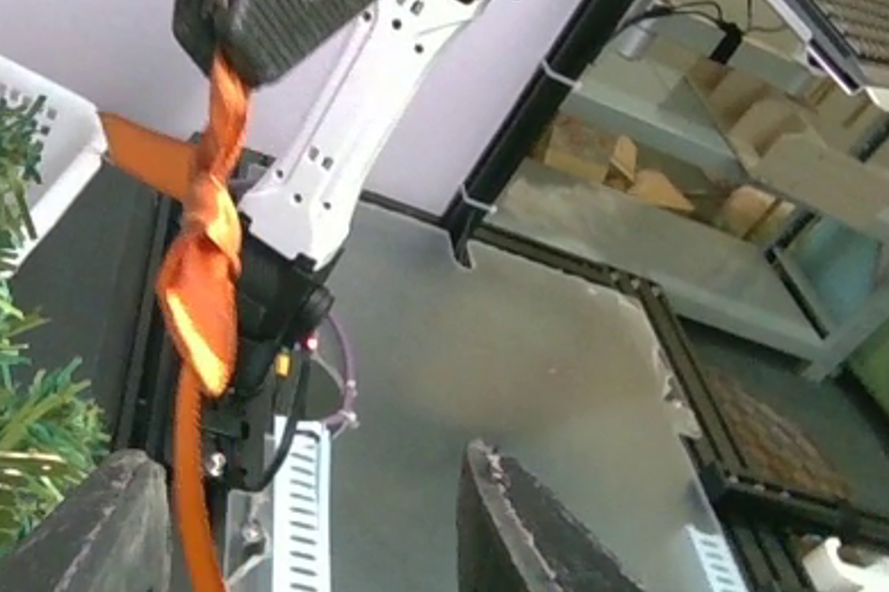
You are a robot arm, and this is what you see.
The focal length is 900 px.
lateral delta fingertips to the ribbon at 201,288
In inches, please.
0.7 to the left
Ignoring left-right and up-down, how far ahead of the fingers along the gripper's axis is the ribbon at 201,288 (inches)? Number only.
1.4
